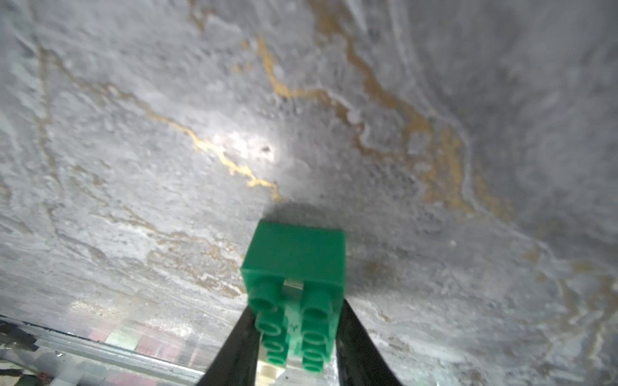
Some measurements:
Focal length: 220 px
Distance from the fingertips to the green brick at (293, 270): 39 mm.
